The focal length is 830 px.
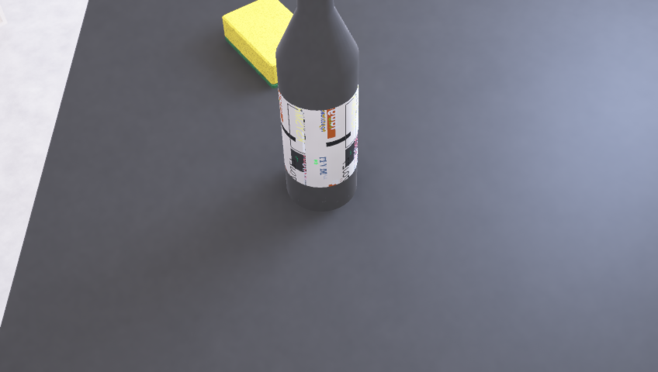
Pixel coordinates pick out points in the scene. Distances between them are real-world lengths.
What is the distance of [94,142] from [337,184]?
296 mm

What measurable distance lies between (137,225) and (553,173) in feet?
1.47

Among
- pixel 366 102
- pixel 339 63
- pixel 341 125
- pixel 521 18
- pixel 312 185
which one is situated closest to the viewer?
pixel 339 63

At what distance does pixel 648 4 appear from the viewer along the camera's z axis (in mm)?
1082

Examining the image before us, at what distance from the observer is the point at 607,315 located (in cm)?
78.6

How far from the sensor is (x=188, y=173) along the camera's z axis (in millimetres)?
907

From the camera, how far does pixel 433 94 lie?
981 mm

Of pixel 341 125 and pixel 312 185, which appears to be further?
pixel 312 185

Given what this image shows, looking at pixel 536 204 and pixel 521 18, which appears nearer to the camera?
pixel 536 204

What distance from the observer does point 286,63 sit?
28.83 inches

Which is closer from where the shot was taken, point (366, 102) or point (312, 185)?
point (312, 185)

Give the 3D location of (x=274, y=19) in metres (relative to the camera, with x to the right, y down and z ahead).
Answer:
(-0.067, -0.204, 1.014)

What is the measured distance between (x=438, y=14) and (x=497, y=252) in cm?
37.8

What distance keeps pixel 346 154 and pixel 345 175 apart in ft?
0.10

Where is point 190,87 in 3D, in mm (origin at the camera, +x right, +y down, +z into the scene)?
(-166, -119, 995)

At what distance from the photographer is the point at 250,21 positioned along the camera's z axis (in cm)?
101.3

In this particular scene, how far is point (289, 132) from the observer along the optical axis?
0.80 m

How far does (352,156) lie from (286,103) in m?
0.10

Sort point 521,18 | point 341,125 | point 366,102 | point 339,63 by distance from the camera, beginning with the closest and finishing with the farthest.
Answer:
point 339,63
point 341,125
point 366,102
point 521,18

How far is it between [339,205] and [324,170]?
2.56 inches

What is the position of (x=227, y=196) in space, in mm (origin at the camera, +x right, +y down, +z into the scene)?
(-108, 11, 886)

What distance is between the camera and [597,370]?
75.0 cm

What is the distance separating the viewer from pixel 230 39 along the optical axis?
1034 millimetres
